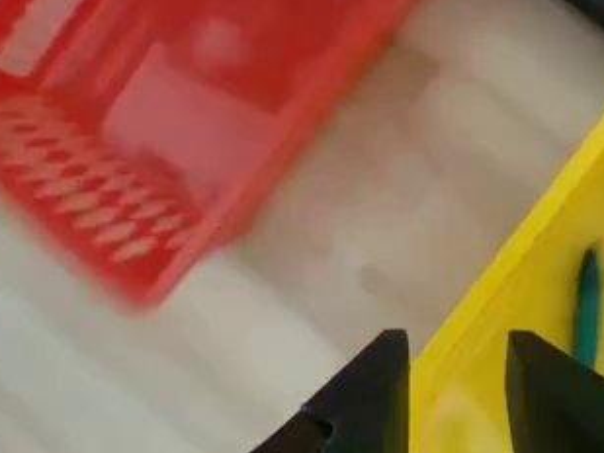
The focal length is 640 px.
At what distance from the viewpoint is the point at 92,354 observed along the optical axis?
0.774 feet

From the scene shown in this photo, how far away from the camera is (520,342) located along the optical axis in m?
0.096

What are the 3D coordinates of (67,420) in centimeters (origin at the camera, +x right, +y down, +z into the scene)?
(-8.2, 6.9, 23.8)

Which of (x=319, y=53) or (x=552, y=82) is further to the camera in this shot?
(x=319, y=53)

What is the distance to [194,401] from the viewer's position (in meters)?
0.225

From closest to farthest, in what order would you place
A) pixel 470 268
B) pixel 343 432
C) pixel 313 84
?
pixel 343 432 < pixel 313 84 < pixel 470 268

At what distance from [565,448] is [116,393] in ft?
0.620

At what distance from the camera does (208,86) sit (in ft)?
0.737

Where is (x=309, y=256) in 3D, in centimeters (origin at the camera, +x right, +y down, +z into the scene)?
(0.3, 1.0, 21.5)

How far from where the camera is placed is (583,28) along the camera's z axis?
192 mm

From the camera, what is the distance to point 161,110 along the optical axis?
22.9 centimetres

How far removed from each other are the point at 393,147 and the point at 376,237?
0.030m

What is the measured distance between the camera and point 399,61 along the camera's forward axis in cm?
20.9

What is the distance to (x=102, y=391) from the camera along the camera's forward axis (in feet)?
0.769

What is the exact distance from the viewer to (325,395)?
0.257ft

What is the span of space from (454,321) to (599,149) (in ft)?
0.171

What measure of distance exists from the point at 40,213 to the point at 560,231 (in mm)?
145

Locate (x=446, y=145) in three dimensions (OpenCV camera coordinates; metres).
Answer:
(0.047, -0.026, 0.203)

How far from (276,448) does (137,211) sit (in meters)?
0.142

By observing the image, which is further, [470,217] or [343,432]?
[470,217]

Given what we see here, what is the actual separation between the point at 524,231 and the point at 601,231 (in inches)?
2.26

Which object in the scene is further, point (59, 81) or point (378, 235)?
point (59, 81)

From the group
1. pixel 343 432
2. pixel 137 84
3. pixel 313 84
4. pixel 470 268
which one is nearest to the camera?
pixel 343 432
